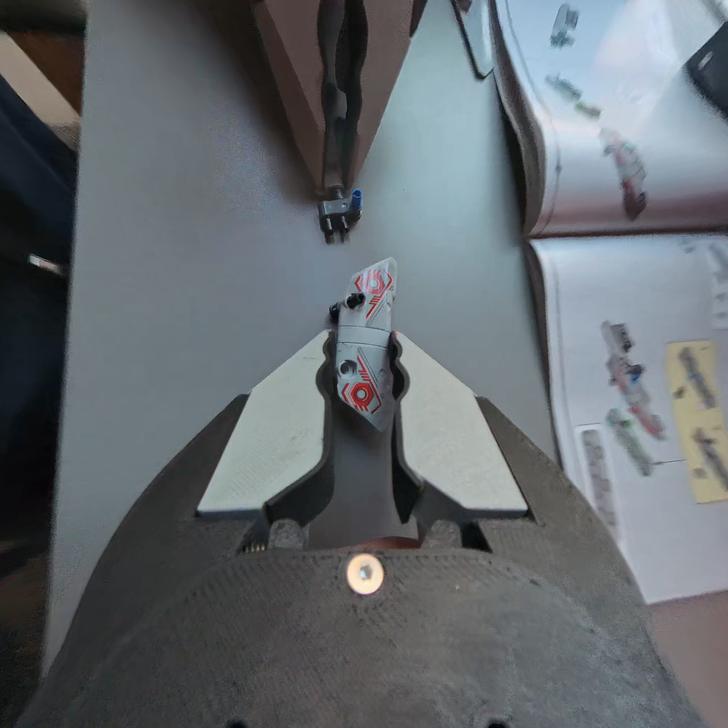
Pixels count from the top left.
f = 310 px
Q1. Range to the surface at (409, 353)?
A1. approximately 11.6cm

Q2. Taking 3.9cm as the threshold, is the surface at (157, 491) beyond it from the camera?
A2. yes

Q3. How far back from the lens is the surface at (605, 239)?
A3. approximately 17.4cm

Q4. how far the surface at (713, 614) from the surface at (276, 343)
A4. approximately 26.0cm

